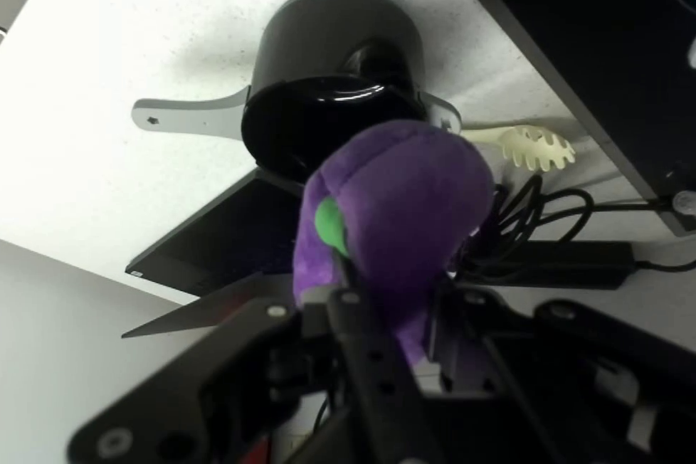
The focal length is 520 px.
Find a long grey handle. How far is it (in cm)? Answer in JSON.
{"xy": [188, 117], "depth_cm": 32.7}
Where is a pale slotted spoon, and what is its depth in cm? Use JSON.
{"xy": [538, 147], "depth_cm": 40.6}
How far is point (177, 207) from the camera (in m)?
0.59
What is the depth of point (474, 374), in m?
0.10
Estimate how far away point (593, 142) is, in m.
0.41
